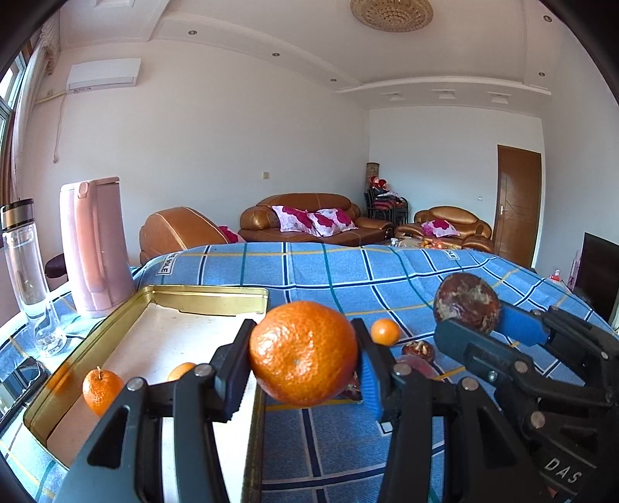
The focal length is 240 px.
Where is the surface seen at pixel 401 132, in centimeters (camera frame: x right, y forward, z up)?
(189.2, 373.7, 252.2)

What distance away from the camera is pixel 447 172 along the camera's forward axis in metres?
3.36

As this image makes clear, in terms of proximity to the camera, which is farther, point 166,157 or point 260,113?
point 260,113

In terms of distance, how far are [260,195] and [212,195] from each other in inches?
25.44

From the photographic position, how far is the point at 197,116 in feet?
6.61

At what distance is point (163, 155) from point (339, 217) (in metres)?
2.29

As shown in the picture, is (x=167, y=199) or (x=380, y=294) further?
(x=167, y=199)

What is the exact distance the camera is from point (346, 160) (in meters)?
3.85

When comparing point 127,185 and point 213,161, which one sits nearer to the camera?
point 127,185

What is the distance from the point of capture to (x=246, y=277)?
1.340 feet

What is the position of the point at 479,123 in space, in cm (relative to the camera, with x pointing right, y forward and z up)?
(308.4, 269.5, 247.0)

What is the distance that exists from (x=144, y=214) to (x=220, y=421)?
2495 millimetres

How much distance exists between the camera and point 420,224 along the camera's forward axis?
337.2 cm

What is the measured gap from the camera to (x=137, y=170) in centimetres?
176.3

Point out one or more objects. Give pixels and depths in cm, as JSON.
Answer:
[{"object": "held large orange", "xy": [303, 352], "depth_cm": 8.5}]

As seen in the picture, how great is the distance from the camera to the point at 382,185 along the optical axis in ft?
13.08

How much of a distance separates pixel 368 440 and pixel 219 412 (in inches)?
5.87

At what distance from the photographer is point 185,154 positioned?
2.08 m
